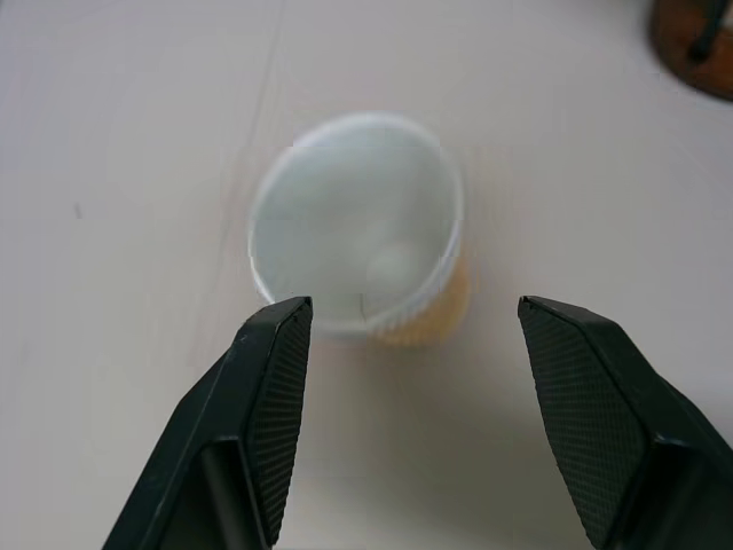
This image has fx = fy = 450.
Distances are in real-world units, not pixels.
Tell me the distance between the spot at pixel x=625, y=419 and the spot at pixel x=282, y=175. Round it. Write numbers in words. Answer: fourteen centimetres
Determine whether the spot at pixel x=261, y=358 or the spot at pixel x=687, y=64 is closer to the camera. Answer: the spot at pixel x=261, y=358
Please report the distance between the lens and the spot at pixel x=270, y=242. Round it. Write numbers in words. Answer: seventeen centimetres
Is the spot at pixel x=625, y=419 less than 3 centimetres out from the lens? Write 1 for yes and 0 for no. Answer: 0
Measure how much further back the spot at pixel x=282, y=175 is relative to the spot at pixel x=174, y=431. Round it. Write numbers in words. Answer: eleven centimetres
Tell me how far into the scene the spot at pixel x=163, y=344 sits, measured from the camera. Round it. Write numbers in words. Answer: twenty-seven centimetres
